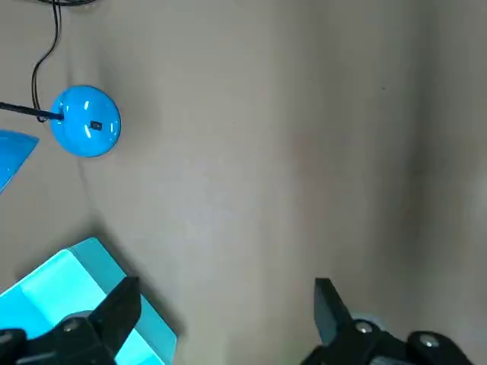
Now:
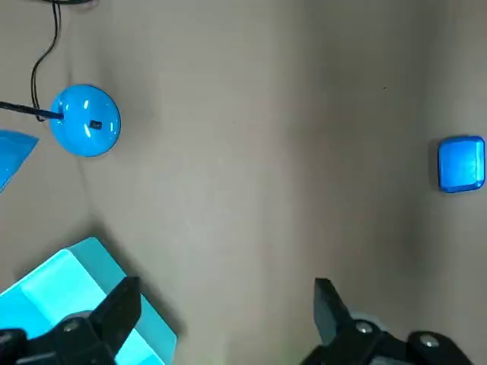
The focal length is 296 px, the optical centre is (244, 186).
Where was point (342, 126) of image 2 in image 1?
[341, 126]
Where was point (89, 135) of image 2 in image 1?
[89, 136]
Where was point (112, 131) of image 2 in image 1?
[113, 132]
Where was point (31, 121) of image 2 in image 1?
[32, 121]
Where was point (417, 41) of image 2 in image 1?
[415, 42]
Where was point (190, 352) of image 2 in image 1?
[190, 352]
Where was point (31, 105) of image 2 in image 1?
[32, 106]
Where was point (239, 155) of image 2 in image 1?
[238, 155]
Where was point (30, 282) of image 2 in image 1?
[30, 282]
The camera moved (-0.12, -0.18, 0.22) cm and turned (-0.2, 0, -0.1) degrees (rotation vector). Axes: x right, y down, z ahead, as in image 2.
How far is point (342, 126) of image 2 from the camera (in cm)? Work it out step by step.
In image 1: (341, 126)
Lens distortion: small
Without the rotation = (341, 126) rotated by (0.2, 0, 0.1) degrees = (341, 125)
Shift in x = 341 - 342 = -1 px, too small to triangulate
Estimated depth: about 58.5 cm
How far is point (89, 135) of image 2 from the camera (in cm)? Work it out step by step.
In image 1: (89, 136)
Lens distortion: small
Without the rotation = (89, 136) rotated by (0.2, 0, 0.1) degrees = (89, 135)
Shift in x = 89 - 89 = 0 px, too small to triangulate
Estimated depth: about 57.8 cm
